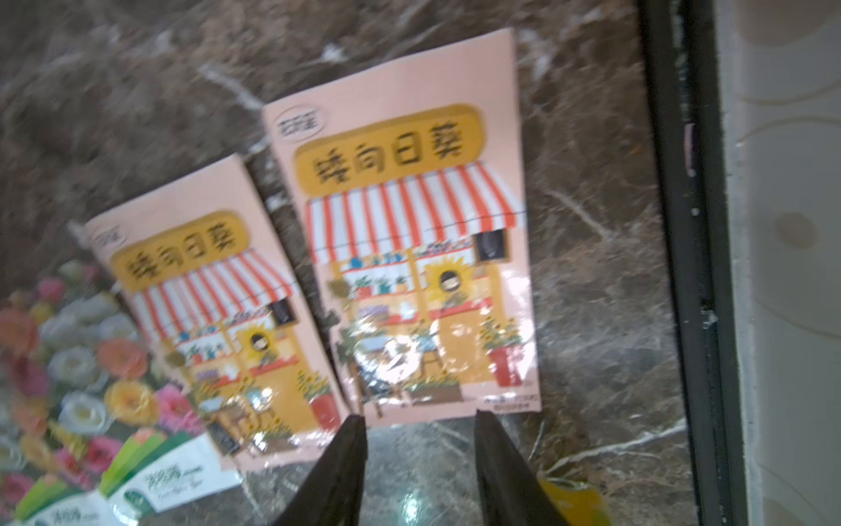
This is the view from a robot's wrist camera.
**Question:** Determine the lateral and vertical displacement of the end effector required to align it with the end shop packet at <409, 255> in the tool frame.
**Answer:** 0.6 cm to the left, 2.5 cm up

**Question:** Find the distance between the end shop packet at <409, 255> and the camera.
**Answer:** About 14.7 cm

